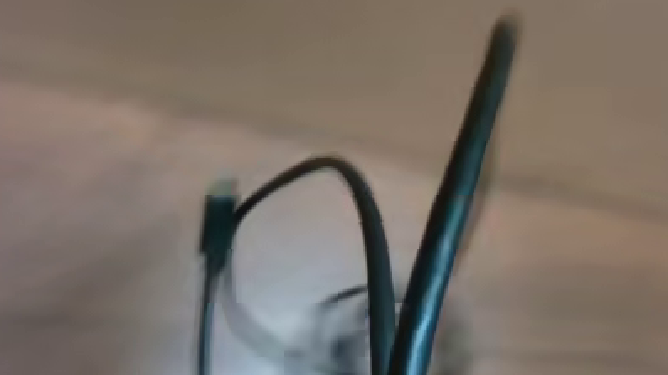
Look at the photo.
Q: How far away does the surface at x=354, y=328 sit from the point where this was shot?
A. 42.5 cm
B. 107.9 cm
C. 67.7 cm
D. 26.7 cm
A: A. 42.5 cm
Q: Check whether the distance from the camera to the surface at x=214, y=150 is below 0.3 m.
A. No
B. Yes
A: A. No
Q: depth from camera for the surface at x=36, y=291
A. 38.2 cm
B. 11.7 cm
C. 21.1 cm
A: A. 38.2 cm
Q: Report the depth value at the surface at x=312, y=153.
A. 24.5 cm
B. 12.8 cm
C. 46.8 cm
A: C. 46.8 cm
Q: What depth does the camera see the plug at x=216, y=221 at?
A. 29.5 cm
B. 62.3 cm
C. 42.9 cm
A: C. 42.9 cm
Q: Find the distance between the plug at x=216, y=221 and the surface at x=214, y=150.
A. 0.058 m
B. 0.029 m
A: A. 0.058 m
